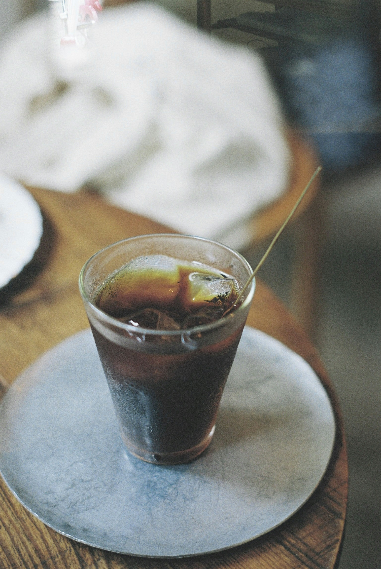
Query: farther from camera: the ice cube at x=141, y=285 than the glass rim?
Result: yes
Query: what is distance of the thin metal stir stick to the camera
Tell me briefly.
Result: It's roughly 0.348 m from the lens.
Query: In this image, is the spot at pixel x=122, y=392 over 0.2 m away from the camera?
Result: yes
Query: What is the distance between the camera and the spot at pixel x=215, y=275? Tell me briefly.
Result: About 0.377 m.
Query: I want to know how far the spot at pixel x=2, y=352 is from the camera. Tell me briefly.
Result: That's 0.423 m.
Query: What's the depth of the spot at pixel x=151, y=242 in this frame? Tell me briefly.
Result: It's 0.384 m away.
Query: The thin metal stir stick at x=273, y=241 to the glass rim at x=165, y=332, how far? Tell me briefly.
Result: About 0.076 m, straight-line.
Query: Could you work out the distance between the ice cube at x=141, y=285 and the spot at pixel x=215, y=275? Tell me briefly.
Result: Around 0.039 m, point to point.
